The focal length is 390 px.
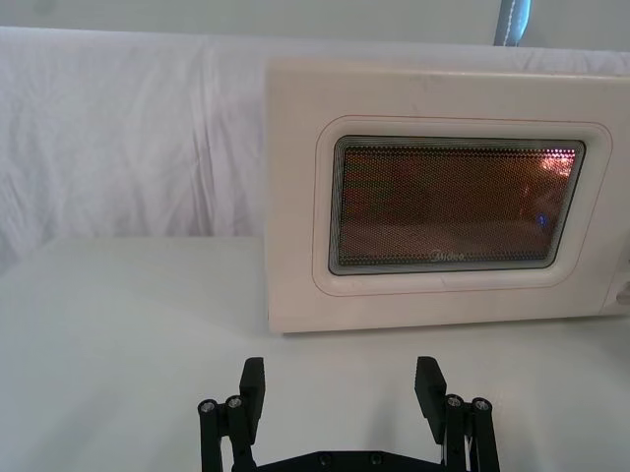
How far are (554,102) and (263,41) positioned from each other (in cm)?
45.2

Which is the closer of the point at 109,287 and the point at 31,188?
the point at 109,287

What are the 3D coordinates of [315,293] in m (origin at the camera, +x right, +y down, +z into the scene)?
(-0.002, 0.050, 0.346)

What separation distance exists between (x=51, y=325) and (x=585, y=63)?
86.9cm

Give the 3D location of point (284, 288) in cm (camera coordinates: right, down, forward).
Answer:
(-2.9, 4.5, 34.0)

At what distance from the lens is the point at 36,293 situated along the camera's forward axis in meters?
0.46

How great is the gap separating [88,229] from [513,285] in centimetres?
66.7

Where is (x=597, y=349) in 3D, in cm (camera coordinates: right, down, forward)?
(27.7, 11.2, 38.3)

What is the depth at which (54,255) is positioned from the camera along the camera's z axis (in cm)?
55.2

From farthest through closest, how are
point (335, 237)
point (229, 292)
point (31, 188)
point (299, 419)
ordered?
point (31, 188)
point (229, 292)
point (335, 237)
point (299, 419)

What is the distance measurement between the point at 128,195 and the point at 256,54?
1.044ft

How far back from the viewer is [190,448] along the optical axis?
0.28 meters

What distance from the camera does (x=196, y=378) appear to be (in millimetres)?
342

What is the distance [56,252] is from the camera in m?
0.56

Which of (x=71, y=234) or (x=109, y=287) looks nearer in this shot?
(x=109, y=287)

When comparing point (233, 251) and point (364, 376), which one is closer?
point (364, 376)

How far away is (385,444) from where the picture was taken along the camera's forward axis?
27.9 cm

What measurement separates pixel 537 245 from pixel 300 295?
0.761 feet

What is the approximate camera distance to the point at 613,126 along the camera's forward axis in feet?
1.09

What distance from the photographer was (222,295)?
1.536ft

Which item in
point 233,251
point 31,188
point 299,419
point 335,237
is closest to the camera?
point 299,419

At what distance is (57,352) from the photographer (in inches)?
14.46

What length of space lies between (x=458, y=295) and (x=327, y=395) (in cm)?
15.5
